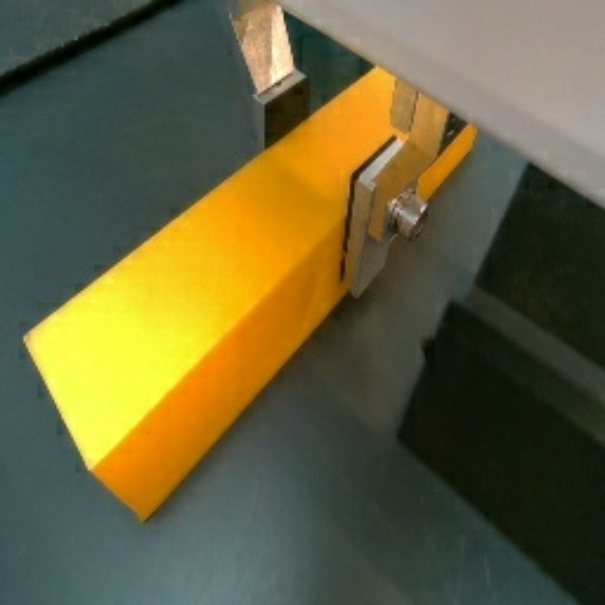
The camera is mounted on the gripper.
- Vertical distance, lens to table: 4.6 inches.
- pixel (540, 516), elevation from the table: 0.7 inches.
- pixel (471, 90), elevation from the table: 3.5 inches.
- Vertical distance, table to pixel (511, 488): 0.8 inches.
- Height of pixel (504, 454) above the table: 1.1 inches.
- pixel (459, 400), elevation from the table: 1.3 inches.
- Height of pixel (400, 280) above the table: 0.0 inches.
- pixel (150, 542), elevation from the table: 0.0 inches.
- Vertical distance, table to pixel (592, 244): 1.1 inches.
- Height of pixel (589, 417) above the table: 1.9 inches.
